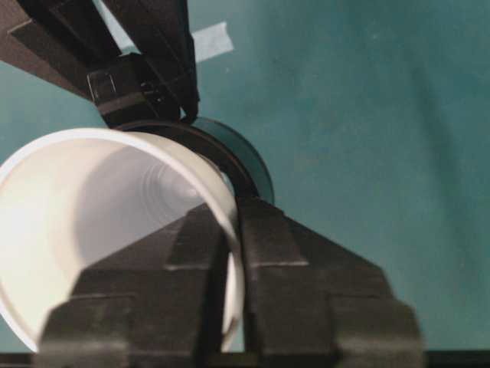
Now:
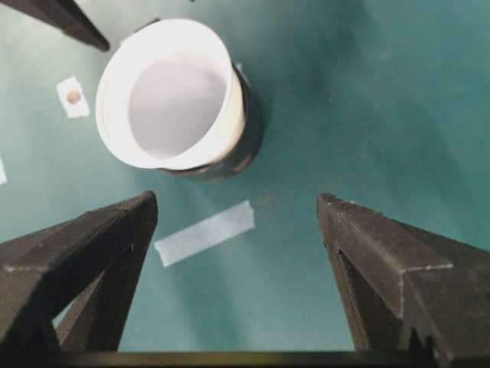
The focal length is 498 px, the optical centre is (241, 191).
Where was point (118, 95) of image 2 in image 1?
hidden
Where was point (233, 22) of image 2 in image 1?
out of view
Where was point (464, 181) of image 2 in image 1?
[424, 177]
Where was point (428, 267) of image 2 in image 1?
on the gripper
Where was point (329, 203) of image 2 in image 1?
on the gripper
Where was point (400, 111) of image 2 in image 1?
[376, 102]
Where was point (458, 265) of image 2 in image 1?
on the gripper
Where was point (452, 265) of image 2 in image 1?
on the gripper
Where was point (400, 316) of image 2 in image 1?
on the gripper
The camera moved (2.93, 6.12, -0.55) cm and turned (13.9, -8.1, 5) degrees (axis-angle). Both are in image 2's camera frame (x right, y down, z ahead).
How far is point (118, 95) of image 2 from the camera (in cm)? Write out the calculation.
Same point in image 1: hidden, so can't triangulate
Depth ≈ 27.6 cm
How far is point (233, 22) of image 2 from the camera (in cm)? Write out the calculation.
Same point in image 1: out of view, so can't triangulate
Depth ≈ 34.4 cm
